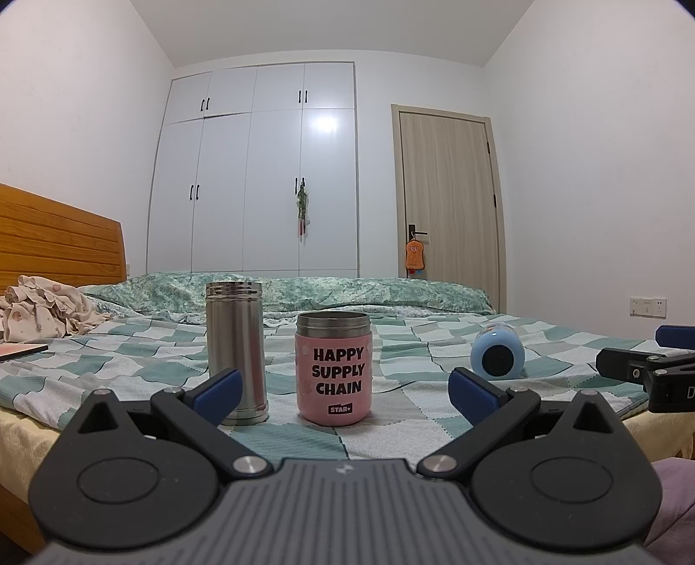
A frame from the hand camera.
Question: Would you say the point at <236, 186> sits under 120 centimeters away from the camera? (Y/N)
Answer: N

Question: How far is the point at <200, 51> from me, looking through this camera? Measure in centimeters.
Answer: I'd say 216.8 centimeters.

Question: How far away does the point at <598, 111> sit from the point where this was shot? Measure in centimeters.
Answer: Its depth is about 123.3 centimeters.

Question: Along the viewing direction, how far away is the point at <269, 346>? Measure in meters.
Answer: Approximately 0.719 meters.

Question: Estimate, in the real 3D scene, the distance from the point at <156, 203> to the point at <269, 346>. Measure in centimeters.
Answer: ~232.3 centimeters

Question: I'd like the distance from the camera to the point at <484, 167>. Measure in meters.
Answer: Somewhere near 2.497 meters.

